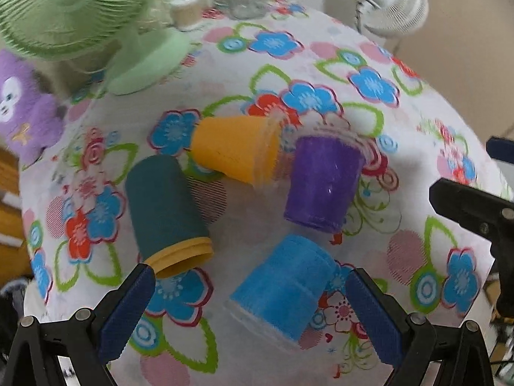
Operator: To crop the blue cup seen at x=283, y=294 out of the photo while keeping the orange cup seen at x=235, y=149, which edge should you trim from: bottom or top?
Robot: bottom
Operator: When pixel columns are numbered from the right, which object has the smaller column index, the purple cup seen at x=321, y=186 or the orange cup seen at x=235, y=149?
Robot: the purple cup
Operator: When shrinking the frame from the left edge only, which survives the crop longest, the purple cup seen at x=321, y=186 or the orange cup seen at x=235, y=149?
Robot: the purple cup
